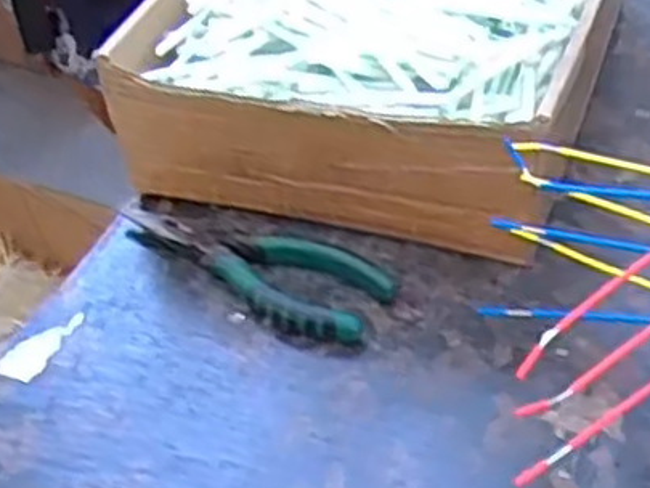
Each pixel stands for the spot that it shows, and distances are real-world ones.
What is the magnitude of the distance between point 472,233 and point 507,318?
51 millimetres

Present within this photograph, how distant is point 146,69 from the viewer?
0.574 metres

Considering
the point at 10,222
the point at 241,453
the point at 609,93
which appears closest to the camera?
the point at 241,453

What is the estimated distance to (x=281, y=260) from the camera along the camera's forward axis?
547 millimetres

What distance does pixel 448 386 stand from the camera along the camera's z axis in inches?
19.09

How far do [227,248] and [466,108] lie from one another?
0.468 ft

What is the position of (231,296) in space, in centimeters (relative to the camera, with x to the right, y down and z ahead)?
(-4.6, 2.6, 53.6)

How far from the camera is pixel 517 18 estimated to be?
57.8 centimetres

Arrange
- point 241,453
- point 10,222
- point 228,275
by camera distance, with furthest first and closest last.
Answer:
point 10,222
point 228,275
point 241,453

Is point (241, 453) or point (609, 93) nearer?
point (241, 453)

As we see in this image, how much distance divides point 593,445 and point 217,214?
0.792 ft

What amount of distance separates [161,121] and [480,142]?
170 millimetres

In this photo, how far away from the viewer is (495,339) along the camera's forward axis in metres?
0.504

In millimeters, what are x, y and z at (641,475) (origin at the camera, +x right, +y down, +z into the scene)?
(132, 97, 434)

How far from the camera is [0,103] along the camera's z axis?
5.800 ft

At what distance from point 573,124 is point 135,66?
0.250 m

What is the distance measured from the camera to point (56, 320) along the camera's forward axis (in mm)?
544

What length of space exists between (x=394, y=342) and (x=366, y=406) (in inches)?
1.48

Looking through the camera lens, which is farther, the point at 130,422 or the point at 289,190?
the point at 289,190

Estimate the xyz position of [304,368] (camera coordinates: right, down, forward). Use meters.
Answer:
(-0.009, 0.058, 0.502)

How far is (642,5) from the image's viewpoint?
72.7 cm

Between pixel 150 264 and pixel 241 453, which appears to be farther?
pixel 150 264

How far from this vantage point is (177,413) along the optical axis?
19.11 inches
